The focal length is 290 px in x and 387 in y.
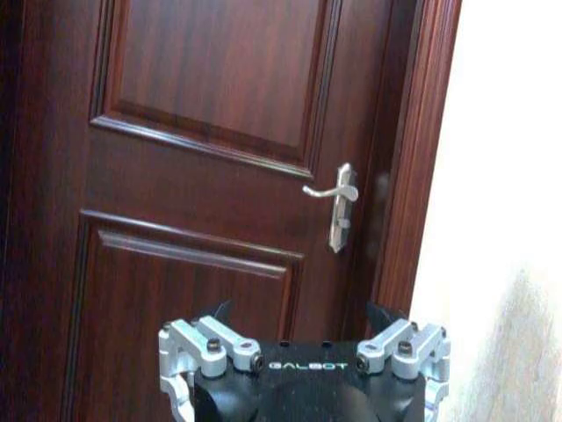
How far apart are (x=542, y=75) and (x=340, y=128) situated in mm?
392

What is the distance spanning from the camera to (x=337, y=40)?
584 mm

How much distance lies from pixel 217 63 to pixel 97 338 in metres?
0.463

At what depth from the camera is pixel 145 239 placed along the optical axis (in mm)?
553

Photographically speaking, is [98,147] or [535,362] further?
[535,362]

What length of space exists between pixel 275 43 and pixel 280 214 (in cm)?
25.4

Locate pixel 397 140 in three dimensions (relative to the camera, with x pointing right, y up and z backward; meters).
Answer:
(0.205, 0.103, -0.533)

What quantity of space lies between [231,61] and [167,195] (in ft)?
0.760

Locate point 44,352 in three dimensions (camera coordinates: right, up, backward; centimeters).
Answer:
(-46.2, -19.7, -54.3)

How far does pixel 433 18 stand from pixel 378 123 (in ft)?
0.534

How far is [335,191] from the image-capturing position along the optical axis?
1.838 ft

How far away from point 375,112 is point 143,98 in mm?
457

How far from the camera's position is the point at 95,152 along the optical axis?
528mm

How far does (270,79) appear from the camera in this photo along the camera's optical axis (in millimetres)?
571

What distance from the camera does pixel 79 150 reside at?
524 mm

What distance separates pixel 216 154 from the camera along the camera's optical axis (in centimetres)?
56.3

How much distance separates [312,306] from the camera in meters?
0.611

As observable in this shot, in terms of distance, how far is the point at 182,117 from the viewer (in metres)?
0.551

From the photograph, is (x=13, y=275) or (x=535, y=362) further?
(x=535, y=362)

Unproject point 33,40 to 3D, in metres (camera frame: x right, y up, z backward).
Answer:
(-0.439, 0.225, -0.495)
